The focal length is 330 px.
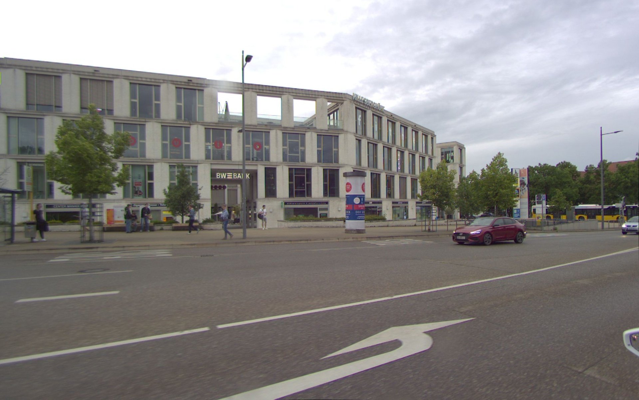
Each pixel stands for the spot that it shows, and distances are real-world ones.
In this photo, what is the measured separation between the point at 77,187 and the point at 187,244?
6.67 m

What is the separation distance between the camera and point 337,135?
40.1m

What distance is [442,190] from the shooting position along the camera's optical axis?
25.0 meters

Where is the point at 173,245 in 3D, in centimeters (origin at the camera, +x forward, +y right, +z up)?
(1535, -696, -195)

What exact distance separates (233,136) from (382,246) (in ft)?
85.3

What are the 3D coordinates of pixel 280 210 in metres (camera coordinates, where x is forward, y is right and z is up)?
(37.56, -4.74, -0.87)

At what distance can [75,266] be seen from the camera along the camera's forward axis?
9.39 m

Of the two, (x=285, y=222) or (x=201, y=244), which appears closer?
(x=201, y=244)

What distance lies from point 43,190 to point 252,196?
22.7 metres

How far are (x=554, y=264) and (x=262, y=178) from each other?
103 ft

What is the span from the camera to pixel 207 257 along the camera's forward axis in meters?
11.3

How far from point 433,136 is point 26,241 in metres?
60.8

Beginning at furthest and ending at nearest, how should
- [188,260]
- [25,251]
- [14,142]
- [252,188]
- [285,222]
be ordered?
[252,188] → [14,142] → [285,222] → [25,251] → [188,260]

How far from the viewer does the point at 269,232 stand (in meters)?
20.2

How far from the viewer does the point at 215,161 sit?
35471mm

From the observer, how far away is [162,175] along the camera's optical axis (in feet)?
111

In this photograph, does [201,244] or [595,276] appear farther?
[201,244]

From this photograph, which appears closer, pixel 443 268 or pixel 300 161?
pixel 443 268

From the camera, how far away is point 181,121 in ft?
113

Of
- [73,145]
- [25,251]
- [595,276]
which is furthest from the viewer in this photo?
[73,145]

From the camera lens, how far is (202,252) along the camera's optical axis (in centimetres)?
1334

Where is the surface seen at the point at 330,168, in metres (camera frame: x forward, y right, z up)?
(41.22, 1.13, 4.14)

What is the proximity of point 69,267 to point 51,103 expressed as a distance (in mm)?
30273
